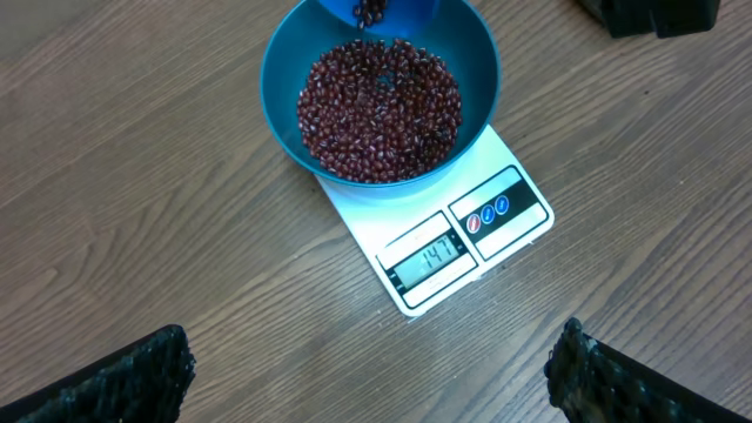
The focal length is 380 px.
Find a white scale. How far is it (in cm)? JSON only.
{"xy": [437, 228], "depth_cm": 32.0}
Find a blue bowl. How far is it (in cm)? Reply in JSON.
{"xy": [455, 37], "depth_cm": 29.8}
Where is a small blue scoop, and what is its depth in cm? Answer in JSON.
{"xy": [397, 22], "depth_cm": 31.0}
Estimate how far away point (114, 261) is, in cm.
35.3
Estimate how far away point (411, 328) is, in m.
0.320
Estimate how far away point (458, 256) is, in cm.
31.6
